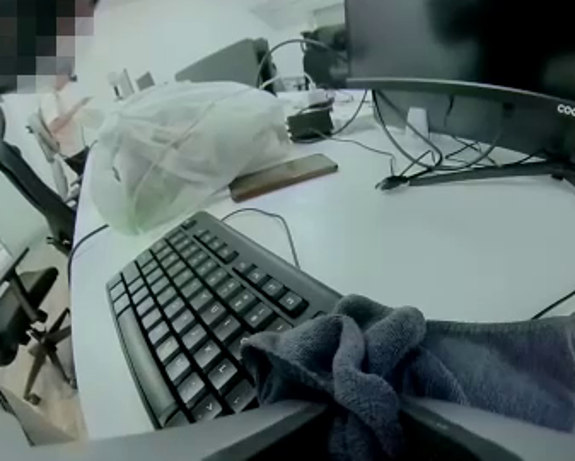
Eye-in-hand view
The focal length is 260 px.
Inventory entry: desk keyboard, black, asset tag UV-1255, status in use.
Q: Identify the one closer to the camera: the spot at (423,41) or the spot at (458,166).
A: The spot at (423,41).
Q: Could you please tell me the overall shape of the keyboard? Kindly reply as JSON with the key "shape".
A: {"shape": "rectangular"}
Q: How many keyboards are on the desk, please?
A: There is one keyboard on the desk.
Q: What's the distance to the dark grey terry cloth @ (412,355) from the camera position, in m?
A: 0.091 m.
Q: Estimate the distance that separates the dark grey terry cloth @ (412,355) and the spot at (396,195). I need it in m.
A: 0.223 m.
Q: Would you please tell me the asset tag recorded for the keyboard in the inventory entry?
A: The keyboard's recorded asset tag is UV-1255.
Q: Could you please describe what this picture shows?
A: A white office desk holds a black keyboard, a dark grey cloth, a translucent plastic bag, a flat brown rectangular object and a black monitor, with cables and office chairs also in view.
